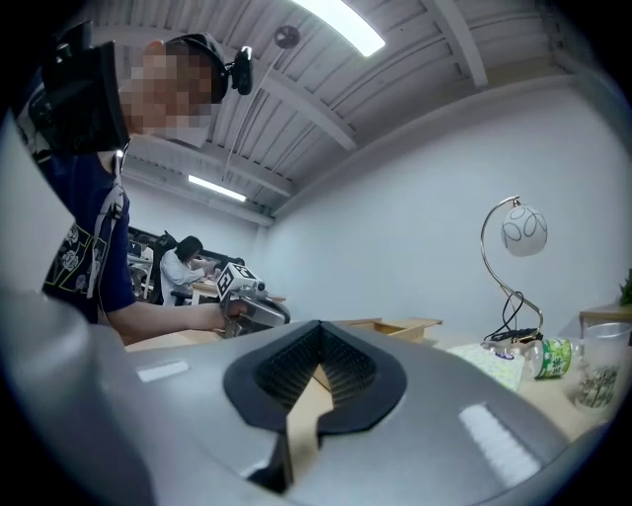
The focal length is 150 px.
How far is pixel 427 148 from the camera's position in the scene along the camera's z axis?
1043 mm

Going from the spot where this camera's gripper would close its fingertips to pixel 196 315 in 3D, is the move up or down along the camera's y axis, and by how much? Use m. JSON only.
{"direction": "down", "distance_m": 0.096}

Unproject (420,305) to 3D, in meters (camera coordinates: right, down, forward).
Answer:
(0.724, 0.403, 0.909)

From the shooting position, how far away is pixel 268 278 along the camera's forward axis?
9.657ft

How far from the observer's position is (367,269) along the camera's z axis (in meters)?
1.32

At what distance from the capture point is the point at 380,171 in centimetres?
143.3

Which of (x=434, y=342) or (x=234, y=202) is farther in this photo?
(x=234, y=202)

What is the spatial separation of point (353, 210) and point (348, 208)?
96mm

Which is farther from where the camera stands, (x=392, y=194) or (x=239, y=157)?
(x=239, y=157)

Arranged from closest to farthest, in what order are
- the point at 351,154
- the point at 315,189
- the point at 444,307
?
the point at 444,307 → the point at 351,154 → the point at 315,189

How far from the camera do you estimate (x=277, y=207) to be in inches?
131.70

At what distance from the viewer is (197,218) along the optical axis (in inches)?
117.79

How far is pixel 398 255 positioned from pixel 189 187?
4285 millimetres

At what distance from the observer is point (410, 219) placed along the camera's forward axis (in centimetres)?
110.6

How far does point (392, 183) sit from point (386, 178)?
0.11 m

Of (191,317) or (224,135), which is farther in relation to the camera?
(224,135)

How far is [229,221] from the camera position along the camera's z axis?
11.365ft

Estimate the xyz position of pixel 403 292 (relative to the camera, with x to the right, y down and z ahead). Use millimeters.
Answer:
(649, 326, 1032)

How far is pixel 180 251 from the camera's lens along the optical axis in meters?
1.11

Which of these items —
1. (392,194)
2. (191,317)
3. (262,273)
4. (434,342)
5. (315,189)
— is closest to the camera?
(191,317)

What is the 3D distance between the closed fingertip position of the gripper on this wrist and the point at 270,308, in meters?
0.17

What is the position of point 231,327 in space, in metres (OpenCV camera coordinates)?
(-0.182, 0.163, 0.264)

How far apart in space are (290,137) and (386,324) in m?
2.52

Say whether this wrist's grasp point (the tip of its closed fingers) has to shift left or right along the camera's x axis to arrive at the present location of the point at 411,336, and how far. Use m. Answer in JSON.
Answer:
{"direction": "right", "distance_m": 0.176}

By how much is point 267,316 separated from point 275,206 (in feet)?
11.97

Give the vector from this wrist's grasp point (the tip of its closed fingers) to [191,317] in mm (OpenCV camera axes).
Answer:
(-280, 100, 149)

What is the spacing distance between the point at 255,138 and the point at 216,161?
771 mm
